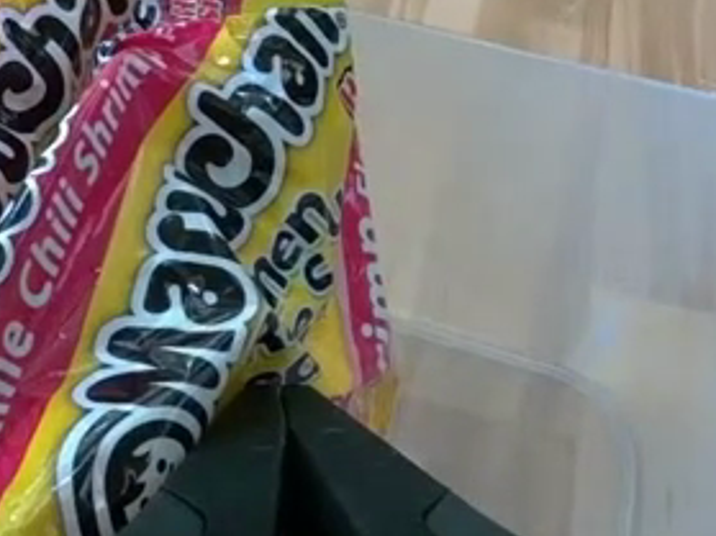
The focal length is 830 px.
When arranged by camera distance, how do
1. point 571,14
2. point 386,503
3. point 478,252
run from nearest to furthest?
point 386,503 < point 478,252 < point 571,14

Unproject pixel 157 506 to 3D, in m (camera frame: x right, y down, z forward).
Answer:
(-0.017, 0.020, 0.068)

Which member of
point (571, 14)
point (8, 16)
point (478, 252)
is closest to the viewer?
point (8, 16)

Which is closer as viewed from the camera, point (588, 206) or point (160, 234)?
point (160, 234)

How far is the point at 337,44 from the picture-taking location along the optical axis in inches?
4.52

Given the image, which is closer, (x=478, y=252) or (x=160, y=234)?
(x=160, y=234)

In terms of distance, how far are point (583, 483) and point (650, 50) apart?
16.0cm

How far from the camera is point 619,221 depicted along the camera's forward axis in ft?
0.814

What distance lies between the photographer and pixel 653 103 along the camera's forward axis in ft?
0.917

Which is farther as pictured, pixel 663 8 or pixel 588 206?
pixel 663 8

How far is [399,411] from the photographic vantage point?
202 millimetres

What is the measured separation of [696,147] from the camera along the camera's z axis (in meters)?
0.270

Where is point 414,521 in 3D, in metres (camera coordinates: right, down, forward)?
(0.004, 0.021, 0.071)

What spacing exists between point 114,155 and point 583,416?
15.0 centimetres

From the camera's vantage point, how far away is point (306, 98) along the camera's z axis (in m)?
0.108

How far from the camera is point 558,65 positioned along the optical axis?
11.16 inches

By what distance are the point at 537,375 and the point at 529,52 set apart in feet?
0.399

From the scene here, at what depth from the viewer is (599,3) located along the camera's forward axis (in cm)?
30.6

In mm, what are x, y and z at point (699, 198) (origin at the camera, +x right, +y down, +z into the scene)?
(96, -20, 258)

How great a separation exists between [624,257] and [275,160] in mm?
161

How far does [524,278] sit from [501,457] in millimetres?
53

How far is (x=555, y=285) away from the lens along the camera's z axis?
0.759ft
